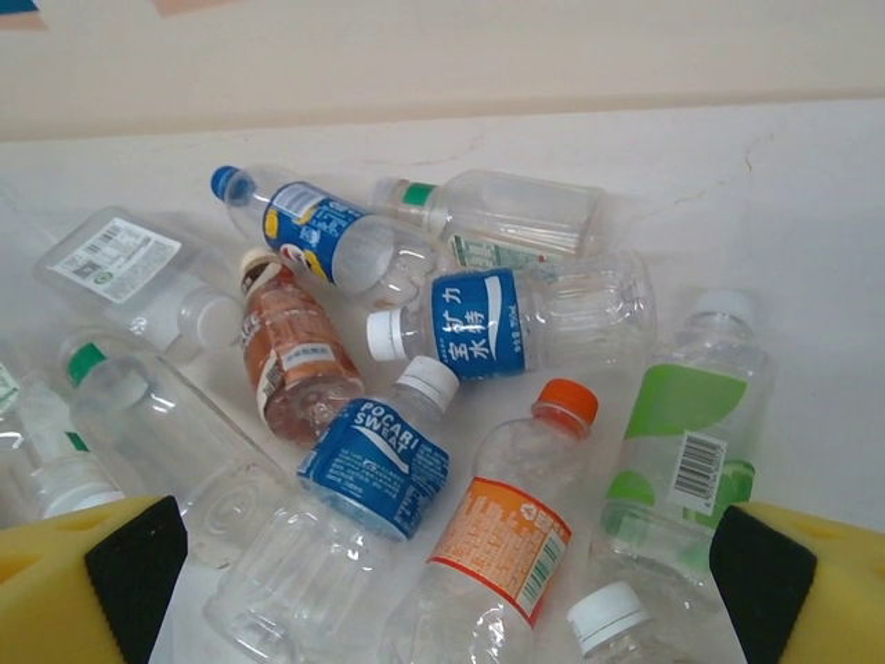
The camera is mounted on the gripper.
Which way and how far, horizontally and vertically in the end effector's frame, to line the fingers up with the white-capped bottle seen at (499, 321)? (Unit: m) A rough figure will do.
right 0.03 meters; down 0.05 meters

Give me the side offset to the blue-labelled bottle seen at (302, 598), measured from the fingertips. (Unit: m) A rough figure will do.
left 0.07 meters

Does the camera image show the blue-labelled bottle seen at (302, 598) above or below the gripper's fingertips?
below

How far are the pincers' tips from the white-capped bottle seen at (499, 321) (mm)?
200 millimeters

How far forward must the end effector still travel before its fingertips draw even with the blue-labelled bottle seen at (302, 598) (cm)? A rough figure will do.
11 centimeters

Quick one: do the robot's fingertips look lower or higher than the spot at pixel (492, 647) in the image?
higher

